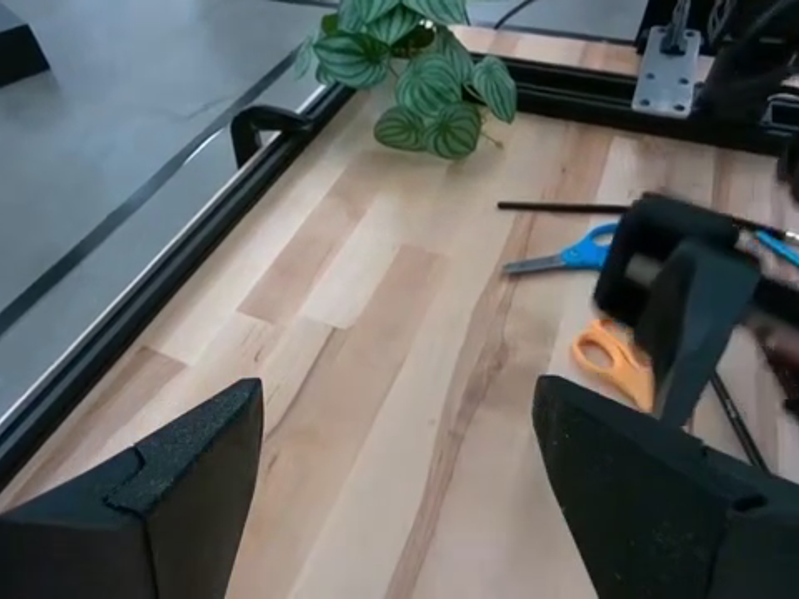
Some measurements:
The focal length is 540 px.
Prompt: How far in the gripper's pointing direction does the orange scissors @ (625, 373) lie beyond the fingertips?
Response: around 20.6 cm

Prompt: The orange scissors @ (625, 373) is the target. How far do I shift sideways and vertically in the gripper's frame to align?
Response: right by 16.1 cm; down by 10.0 cm

